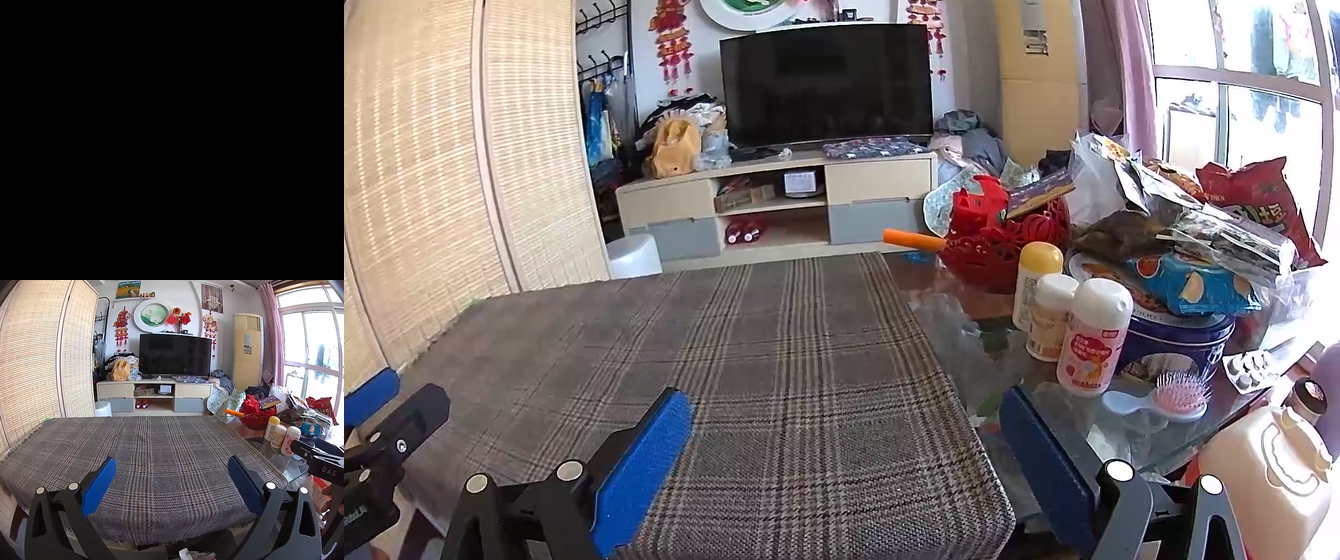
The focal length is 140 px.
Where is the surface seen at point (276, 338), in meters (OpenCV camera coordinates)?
(1.485, -1.147, 1.247)

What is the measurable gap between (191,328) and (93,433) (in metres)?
2.120

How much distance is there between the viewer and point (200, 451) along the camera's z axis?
41.2 centimetres

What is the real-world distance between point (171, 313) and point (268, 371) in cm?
174.8

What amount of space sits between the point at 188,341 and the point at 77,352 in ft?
4.965

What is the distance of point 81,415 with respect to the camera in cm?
94.5

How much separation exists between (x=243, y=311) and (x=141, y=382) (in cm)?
230.5

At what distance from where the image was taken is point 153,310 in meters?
1.649

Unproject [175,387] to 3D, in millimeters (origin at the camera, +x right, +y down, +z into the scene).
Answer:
(40, -390, 1619)

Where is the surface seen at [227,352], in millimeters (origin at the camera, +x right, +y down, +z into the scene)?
(954, -1141, 2012)

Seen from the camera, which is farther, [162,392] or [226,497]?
[162,392]

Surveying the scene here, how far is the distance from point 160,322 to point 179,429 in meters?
1.962

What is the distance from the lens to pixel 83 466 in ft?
1.000

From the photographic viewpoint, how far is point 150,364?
1.838 meters

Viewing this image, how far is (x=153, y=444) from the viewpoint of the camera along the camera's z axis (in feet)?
1.456

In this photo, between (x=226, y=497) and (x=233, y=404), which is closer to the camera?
(x=226, y=497)

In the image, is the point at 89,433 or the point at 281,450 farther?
the point at 89,433

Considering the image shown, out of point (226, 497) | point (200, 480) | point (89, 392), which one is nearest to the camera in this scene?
point (226, 497)

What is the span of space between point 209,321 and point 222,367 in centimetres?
84.7

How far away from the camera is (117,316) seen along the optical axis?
1.598m

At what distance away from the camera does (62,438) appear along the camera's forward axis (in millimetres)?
412

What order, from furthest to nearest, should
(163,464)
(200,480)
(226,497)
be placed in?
(163,464) → (200,480) → (226,497)

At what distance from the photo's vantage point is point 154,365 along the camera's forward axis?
185.7 cm
